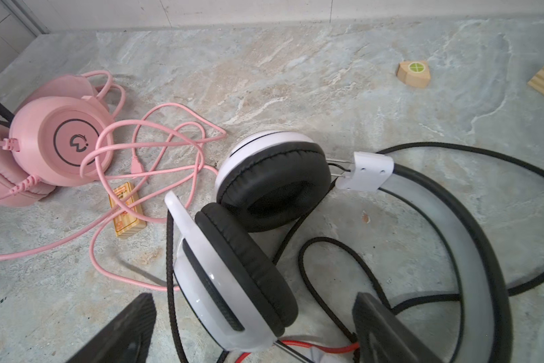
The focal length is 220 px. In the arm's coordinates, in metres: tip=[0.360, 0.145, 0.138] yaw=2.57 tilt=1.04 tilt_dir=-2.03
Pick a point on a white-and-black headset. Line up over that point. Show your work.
White-and-black headset: at (272, 184)
Where the gripper would land: (262, 312)
Gap right in the image ~ 0.010 m
Gap up in the image ~ 0.071 m
Image right, in the arm's axes = (cos(yaw), sin(yaw)) = (cos(2.57), sin(2.57)) = (-0.841, 0.541)
Image up, in the arm's axes = (-sin(yaw), cos(yaw)) = (-0.541, -0.841)
Move = gap right * image right + gap up * image up = 0.010 * (-0.841, 0.541) + 0.071 * (-0.541, -0.841) = (-0.047, -0.054) m
Target = tip + move = (0.360, 0.145) + (-0.047, -0.054) = (0.313, 0.091) m
Length of the move = sqrt((-0.047)**2 + (-0.054)**2) = 0.072 m
Lined up before moving (within 0.02 m)? 0.072 >= 0.02, so no
